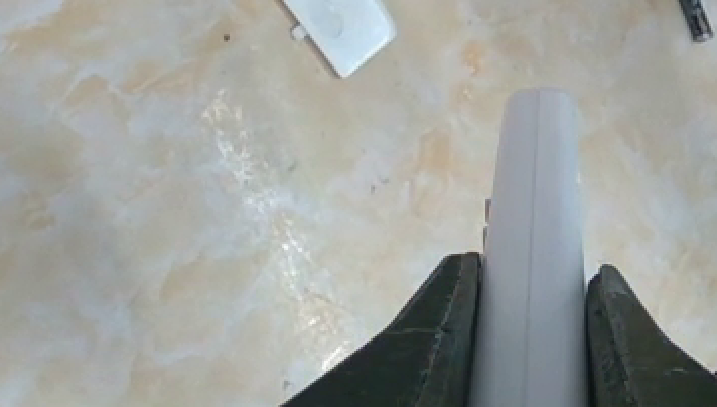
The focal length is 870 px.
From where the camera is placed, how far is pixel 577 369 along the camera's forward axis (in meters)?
0.111

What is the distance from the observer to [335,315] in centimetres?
34.5

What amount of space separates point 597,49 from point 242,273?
20.9cm

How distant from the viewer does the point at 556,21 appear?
16.01 inches

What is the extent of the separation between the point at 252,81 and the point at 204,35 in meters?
0.024

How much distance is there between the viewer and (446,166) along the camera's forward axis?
373 mm

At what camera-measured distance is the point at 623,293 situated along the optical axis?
122 mm

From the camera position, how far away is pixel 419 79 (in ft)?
1.208

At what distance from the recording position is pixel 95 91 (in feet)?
1.012

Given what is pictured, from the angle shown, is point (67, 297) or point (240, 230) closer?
point (67, 297)

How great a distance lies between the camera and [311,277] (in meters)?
0.341

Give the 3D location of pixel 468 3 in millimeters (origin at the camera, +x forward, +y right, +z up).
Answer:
(383, 49, 89)

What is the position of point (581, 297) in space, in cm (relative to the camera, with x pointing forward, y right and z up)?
(12.8, 3.3, -1.4)

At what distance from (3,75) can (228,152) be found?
0.075 meters

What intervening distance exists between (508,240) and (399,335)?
1.50 inches

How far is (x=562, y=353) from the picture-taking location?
4.46 inches

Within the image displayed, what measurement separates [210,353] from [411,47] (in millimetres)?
146

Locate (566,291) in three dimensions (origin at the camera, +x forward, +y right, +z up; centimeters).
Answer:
(12.7, 3.1, -1.3)

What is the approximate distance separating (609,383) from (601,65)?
13.72 inches

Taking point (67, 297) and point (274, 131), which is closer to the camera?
point (67, 297)

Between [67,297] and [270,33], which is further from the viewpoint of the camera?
[270,33]
